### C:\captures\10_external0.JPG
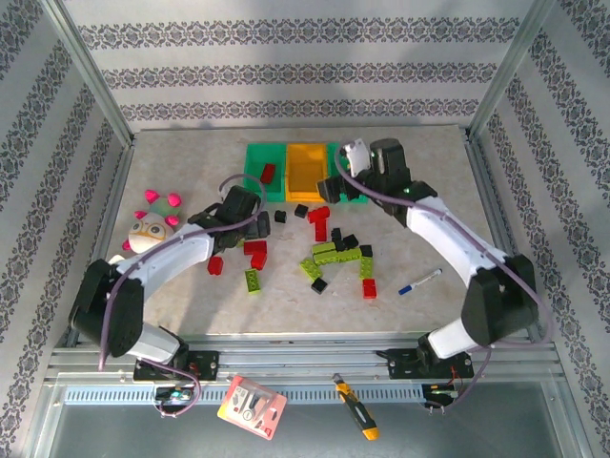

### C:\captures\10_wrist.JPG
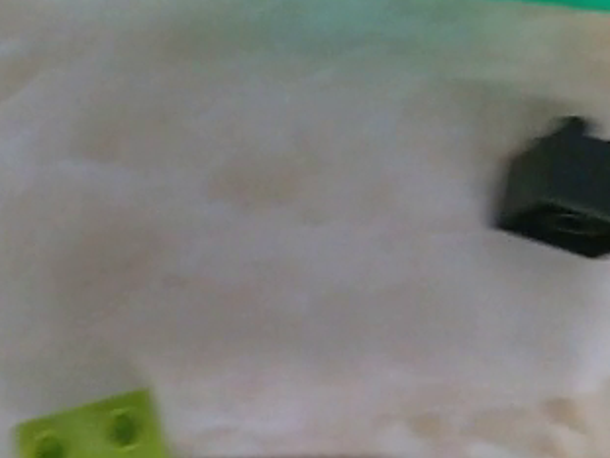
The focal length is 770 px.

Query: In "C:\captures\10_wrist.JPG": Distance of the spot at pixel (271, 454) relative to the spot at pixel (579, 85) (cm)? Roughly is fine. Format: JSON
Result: {"value_cm": 13}
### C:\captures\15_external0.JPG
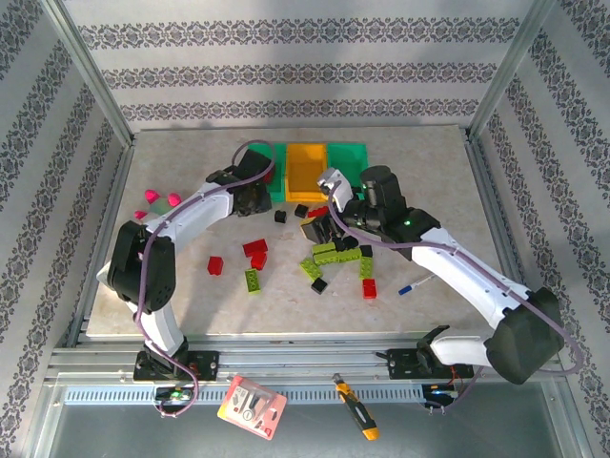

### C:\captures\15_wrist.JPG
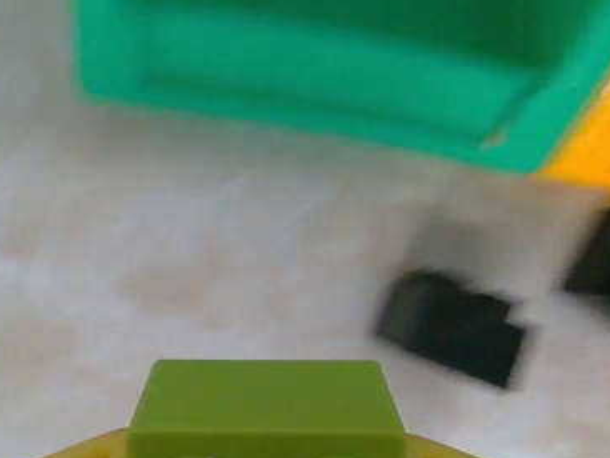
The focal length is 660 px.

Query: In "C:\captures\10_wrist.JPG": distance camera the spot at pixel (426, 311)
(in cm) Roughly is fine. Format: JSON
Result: {"value_cm": 20}
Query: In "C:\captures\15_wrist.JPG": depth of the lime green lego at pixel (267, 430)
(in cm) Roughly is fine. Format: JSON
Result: {"value_cm": 7}
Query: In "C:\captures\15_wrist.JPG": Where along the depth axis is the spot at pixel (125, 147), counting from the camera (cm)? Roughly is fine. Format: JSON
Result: {"value_cm": 19}
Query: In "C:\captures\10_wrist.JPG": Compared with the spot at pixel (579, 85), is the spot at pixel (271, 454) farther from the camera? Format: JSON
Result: {"value": false}
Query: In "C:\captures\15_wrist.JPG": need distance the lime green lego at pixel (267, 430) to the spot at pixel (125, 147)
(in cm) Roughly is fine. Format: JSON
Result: {"value_cm": 13}
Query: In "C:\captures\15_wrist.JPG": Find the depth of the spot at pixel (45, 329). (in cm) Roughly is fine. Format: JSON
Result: {"value_cm": 18}
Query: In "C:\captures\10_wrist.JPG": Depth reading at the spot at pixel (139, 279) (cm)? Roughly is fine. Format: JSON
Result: {"value_cm": 19}
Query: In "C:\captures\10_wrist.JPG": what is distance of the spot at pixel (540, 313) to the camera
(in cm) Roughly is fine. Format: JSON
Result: {"value_cm": 21}
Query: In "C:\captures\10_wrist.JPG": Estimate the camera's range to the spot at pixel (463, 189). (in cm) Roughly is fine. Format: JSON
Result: {"value_cm": 21}
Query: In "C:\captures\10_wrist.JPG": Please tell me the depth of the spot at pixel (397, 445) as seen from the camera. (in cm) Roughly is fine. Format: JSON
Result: {"value_cm": 20}
